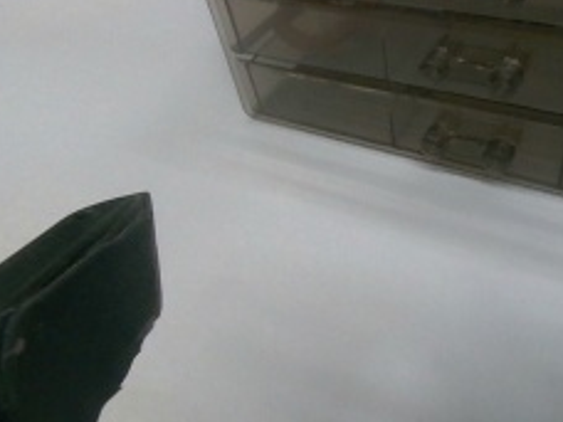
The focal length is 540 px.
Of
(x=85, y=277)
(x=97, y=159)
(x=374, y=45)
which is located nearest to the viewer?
(x=85, y=277)

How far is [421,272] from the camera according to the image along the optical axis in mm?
190

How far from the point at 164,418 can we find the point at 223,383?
0.020 meters

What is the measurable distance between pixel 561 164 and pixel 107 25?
31.1 centimetres

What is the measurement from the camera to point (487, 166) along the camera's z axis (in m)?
0.198

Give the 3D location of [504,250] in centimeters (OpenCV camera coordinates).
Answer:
(8.1, 1.5, 18.6)

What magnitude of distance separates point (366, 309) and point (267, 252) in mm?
47

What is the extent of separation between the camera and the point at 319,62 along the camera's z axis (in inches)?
8.64

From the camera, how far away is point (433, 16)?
0.173 m

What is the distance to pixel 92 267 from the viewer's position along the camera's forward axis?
0.243 ft

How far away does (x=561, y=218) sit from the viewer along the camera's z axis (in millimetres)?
188

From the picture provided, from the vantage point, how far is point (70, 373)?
7.1 cm

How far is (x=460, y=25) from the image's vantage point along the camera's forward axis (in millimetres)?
170

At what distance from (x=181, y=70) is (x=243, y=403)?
0.206 metres

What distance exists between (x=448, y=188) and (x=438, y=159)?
14 mm

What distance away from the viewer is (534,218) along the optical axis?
0.192m

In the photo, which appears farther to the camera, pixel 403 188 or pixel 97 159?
pixel 97 159

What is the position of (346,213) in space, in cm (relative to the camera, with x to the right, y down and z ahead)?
(2.7, 0.1, 21.6)

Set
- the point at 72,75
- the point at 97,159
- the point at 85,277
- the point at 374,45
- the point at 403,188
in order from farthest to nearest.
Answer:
the point at 72,75
the point at 97,159
the point at 403,188
the point at 374,45
the point at 85,277

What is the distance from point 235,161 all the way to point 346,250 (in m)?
0.077

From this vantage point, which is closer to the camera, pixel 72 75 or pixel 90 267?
pixel 90 267

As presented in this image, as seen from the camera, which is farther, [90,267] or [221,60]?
[221,60]

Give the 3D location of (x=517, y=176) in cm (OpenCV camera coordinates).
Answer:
(9.3, -1.3, 20.0)
